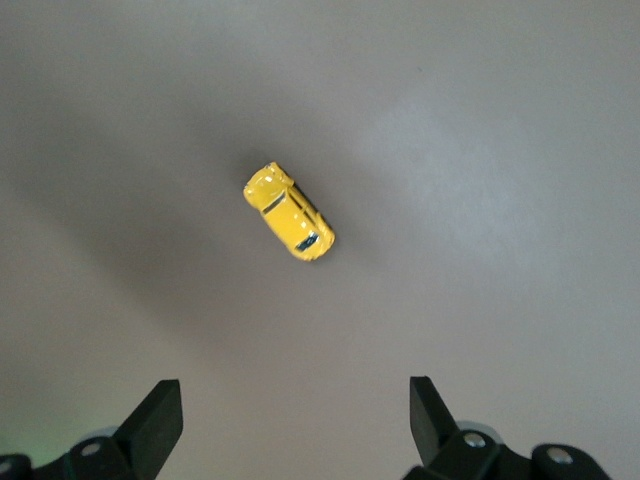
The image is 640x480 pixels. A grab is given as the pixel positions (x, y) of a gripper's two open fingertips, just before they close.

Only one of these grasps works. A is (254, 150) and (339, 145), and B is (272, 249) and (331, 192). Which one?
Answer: B

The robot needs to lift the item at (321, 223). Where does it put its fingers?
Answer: [[271, 230], [316, 192]]

